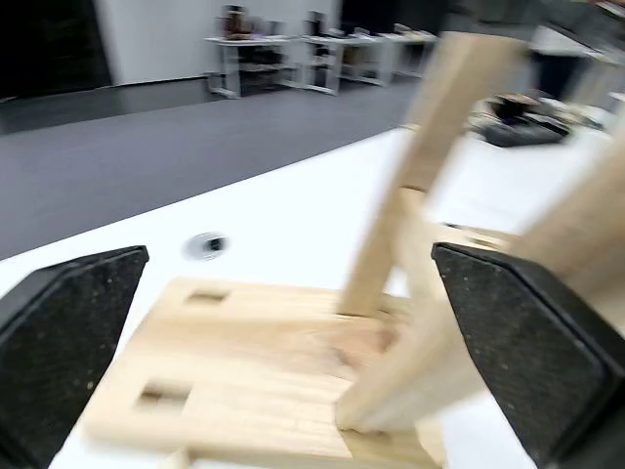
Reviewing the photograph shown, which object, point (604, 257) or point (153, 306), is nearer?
point (604, 257)

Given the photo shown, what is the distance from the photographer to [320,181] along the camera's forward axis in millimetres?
496

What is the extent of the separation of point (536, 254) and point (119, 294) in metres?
0.110

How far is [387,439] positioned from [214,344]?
12.9 centimetres

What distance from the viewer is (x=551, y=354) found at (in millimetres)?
56

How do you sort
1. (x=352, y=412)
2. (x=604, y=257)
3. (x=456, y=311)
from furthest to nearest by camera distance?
(x=352, y=412) → (x=456, y=311) → (x=604, y=257)

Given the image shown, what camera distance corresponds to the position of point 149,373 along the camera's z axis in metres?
0.194

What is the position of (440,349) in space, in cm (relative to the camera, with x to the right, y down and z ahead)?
(4.6, 3.6, 10.3)

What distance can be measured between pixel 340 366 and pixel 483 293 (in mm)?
156

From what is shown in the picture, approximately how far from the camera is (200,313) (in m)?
0.233

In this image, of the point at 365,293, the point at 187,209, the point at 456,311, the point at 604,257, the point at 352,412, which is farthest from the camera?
the point at 187,209

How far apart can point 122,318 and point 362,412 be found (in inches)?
5.06

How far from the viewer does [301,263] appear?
0.334 metres

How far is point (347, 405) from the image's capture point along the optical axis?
0.557 ft

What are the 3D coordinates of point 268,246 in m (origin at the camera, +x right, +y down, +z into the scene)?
(-0.049, 0.001, 0.354)

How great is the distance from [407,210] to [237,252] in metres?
0.221

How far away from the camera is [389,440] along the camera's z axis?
17.7 centimetres

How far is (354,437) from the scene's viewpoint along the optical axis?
0.575 ft

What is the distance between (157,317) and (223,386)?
0.077m

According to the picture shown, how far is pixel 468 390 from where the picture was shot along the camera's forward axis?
114 mm

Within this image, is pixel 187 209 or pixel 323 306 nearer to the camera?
pixel 323 306

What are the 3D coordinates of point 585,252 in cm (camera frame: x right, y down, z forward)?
(6.1, 0.1, 6.5)

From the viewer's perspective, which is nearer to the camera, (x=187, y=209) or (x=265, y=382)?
(x=265, y=382)
